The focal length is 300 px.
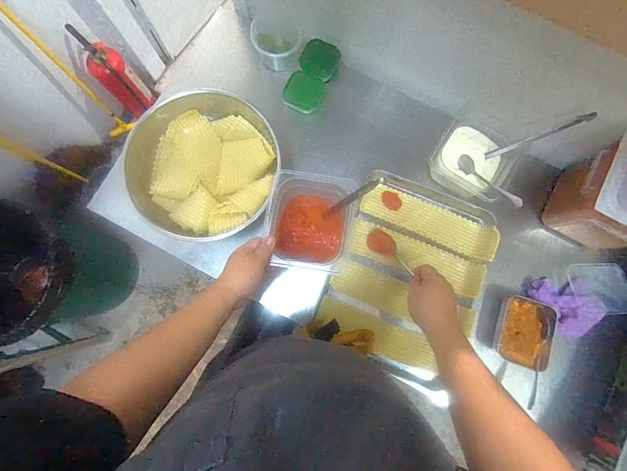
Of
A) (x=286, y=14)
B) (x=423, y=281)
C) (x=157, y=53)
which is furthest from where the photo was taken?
(x=157, y=53)

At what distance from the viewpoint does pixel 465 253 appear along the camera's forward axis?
658mm

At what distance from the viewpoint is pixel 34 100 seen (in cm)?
131.3

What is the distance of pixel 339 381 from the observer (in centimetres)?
30.5

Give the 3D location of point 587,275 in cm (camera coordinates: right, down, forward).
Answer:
(60.9, 8.8, 66.0)

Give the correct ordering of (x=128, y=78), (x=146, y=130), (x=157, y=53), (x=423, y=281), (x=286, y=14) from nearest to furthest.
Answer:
(x=423, y=281) → (x=146, y=130) → (x=286, y=14) → (x=128, y=78) → (x=157, y=53)

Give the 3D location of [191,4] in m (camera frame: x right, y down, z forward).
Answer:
(-0.541, -1.020, 1.316)

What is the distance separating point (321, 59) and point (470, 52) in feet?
1.02

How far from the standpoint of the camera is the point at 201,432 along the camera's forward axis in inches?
8.68

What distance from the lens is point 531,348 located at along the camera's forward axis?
0.60 m

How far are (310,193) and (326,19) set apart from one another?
409 millimetres

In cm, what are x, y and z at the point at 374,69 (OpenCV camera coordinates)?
(14.3, -38.9, 69.8)

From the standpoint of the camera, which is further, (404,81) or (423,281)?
(404,81)

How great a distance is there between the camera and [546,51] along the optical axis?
509mm

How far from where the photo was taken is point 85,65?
1139 mm

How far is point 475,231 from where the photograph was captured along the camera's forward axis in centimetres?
64.4

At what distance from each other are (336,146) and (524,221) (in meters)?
0.46

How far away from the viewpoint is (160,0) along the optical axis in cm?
122.8

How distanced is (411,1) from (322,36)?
20.0cm

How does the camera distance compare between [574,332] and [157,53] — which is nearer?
[574,332]

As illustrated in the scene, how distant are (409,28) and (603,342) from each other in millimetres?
791

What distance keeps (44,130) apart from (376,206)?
166.9 centimetres

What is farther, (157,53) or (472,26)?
(157,53)
